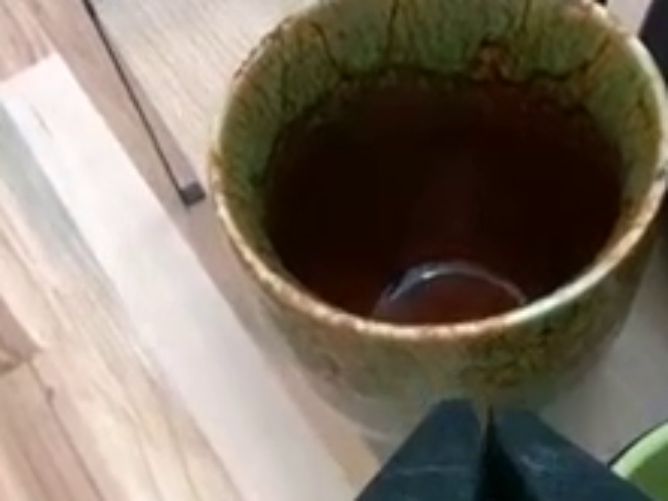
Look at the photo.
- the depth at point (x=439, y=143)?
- approximately 26.5 centimetres
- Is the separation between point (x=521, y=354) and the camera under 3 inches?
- no
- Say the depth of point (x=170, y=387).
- approximately 48.8 centimetres
